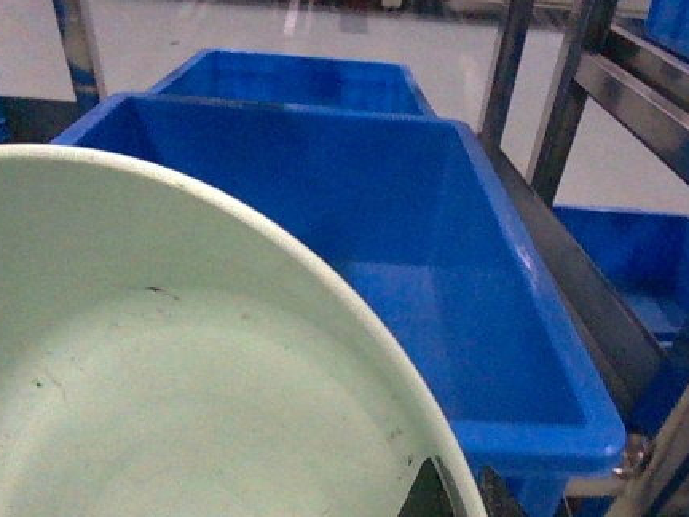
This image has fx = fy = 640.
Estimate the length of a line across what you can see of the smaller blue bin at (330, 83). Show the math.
Physical span ≈ 33.2 cm
Edges: (174, 70), (421, 91)
Span in the image = √((421 - 174)² + (91 - 70)²) = 248 px
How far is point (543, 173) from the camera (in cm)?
111.0
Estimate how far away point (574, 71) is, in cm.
99.3
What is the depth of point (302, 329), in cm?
9.9
